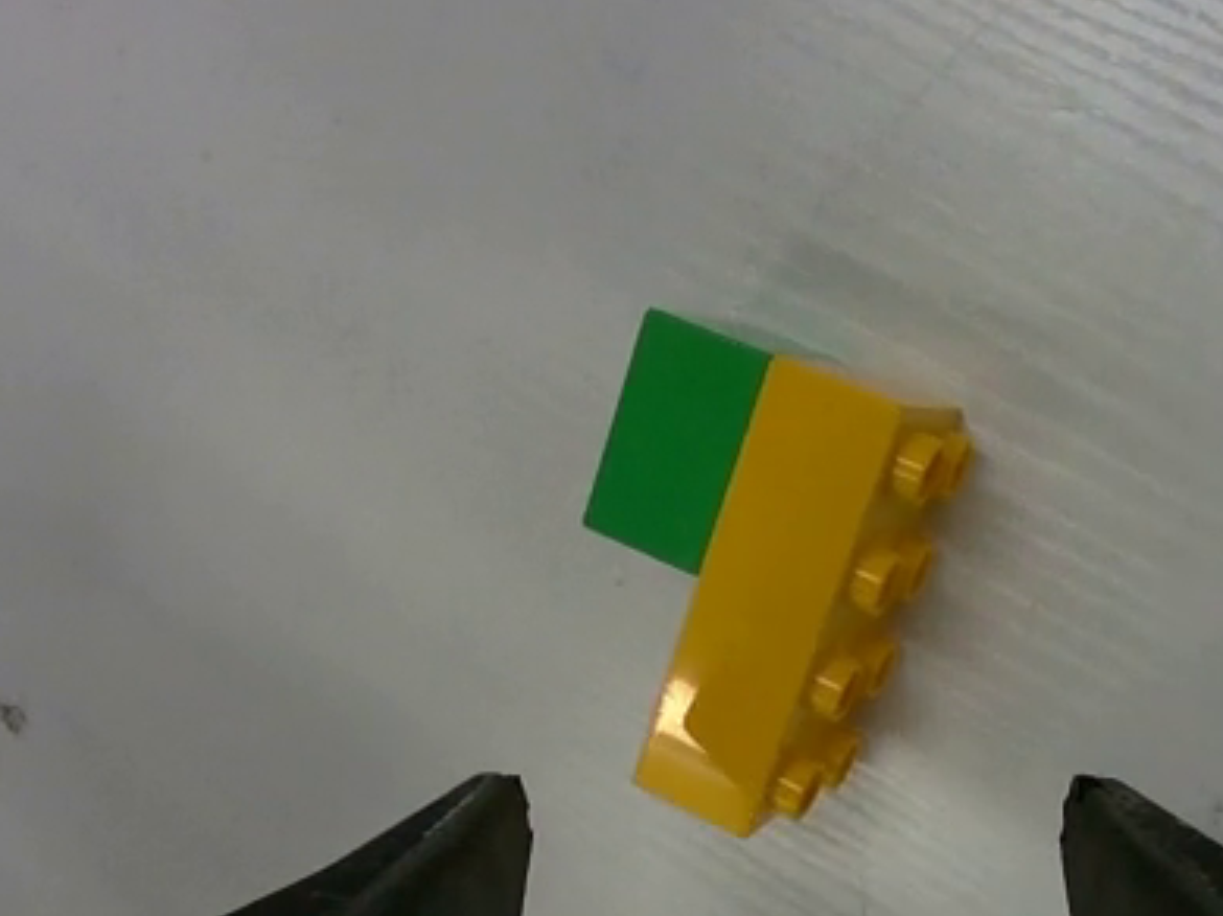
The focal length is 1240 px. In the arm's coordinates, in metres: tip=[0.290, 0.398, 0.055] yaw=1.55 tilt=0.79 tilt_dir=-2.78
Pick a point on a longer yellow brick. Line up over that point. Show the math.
Longer yellow brick: pixel (785, 591)
Where the gripper would land: (901, 726)
Offset right in the picture ≈ -0.006 m
Offset up in the picture ≈ 0.024 m
Picture right, in the arm's axes = (cos(yaw), sin(yaw)) = (cos(1.55), sin(1.55)) = (0.021, 1.000)
Picture up, in the arm's axes = (-sin(yaw), cos(yaw)) = (-1.000, 0.021)
Move = offset right · picture right + offset up · picture up = -0.006 · (0.021, 1.000) + 0.024 · (-1.000, 0.021) = (-0.024, -0.005) m
New position = tip + move = (0.290, 0.398) + (-0.024, -0.005) = (0.266, 0.393) m
Distance to move = √((-0.024)² + (-0.005)²) = 0.025 m
Already lined up (within 0.02 m)? 0.025 ≥ 0.02, so no
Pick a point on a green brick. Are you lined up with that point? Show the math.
Green brick: pixel (675, 443)
Where the gripper would land: (901, 726)
Offset right in the picture ≈ -0.022 m
Offset up in the picture ≈ 0.044 m
Picture right, in the arm's axes = (cos(yaw), sin(yaw)) = (cos(1.55), sin(1.55)) = (0.021, 1.000)
Picture up, in the arm's axes = (-sin(yaw), cos(yaw)) = (-1.000, 0.021)
Move = offset right · picture right + offset up · picture up = -0.022 · (0.021, 1.000) + 0.044 · (-1.000, 0.021) = (-0.044, -0.021) m
New position = tip + move = (0.290, 0.398) + (-0.044, -0.021) = (0.246, 0.377) m
Distance to move = √((-0.044)² + (-0.021)²) = 0.049 m
Lined up (within 0.02 m)? 0.049 ≥ 0.02, so no
